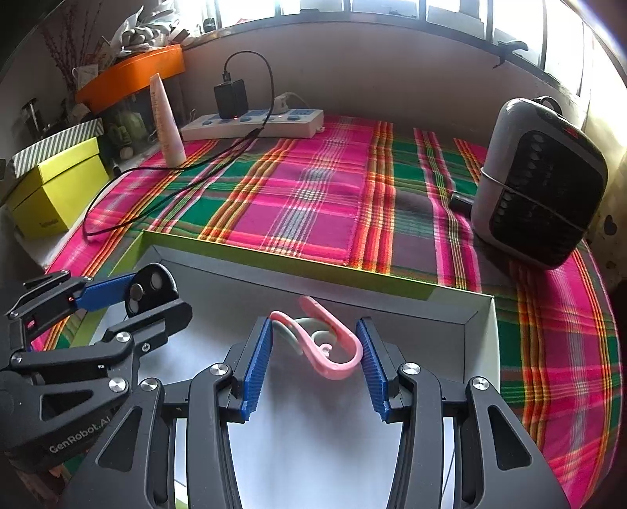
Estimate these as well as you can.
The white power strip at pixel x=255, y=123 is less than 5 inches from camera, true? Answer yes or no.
no
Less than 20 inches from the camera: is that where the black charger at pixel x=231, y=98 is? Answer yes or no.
yes
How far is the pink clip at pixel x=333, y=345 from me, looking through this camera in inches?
4.5
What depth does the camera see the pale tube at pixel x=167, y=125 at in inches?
9.6
